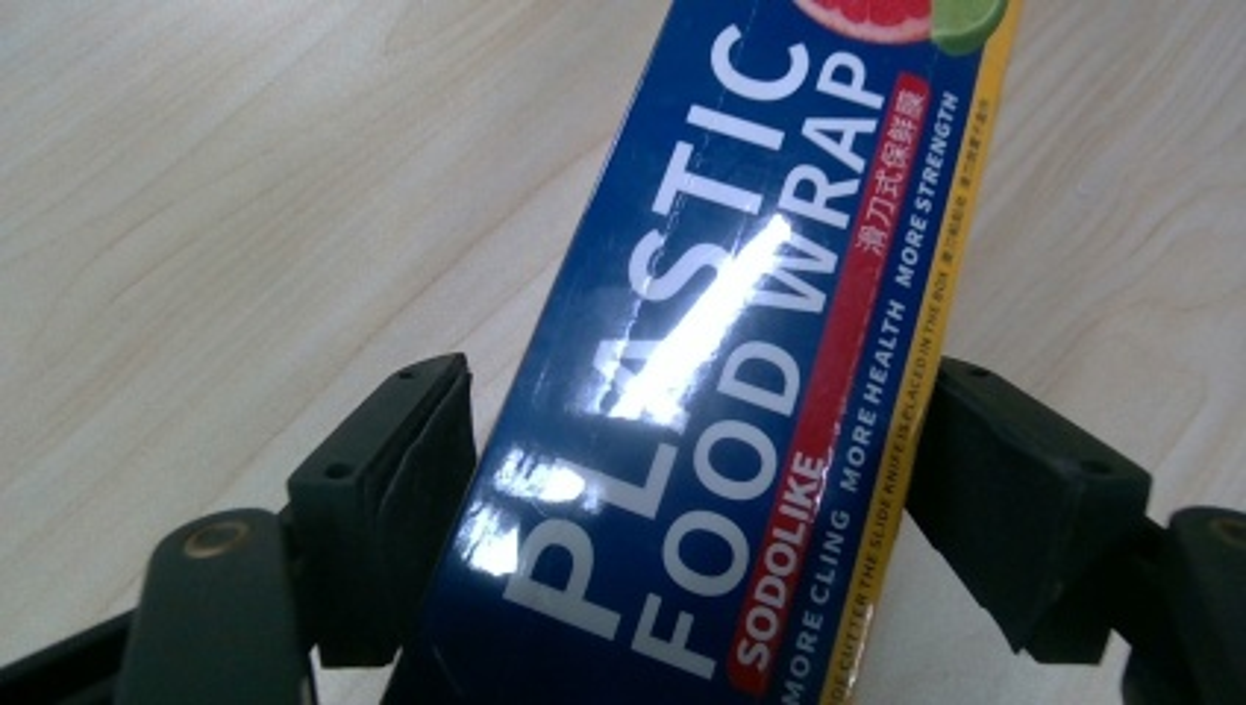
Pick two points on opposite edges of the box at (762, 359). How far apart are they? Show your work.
Real size ≈ 4.9 cm
Opposite edges: (548, 302), (923, 403)
Apparent size = √((923 - 548)² + (403 - 302)²) = 388 px
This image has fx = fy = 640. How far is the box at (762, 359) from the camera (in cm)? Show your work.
Depth = focal length · real size / apparent size = 640 · 4.9 / 388 = 8.1 cm
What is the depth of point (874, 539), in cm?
7.7
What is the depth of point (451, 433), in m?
0.085
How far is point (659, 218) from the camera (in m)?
0.084
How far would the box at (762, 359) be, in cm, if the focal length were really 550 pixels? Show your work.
Depth = focal length · real size / apparent size = 550 · 4.9 / 388 = 6.9 cm
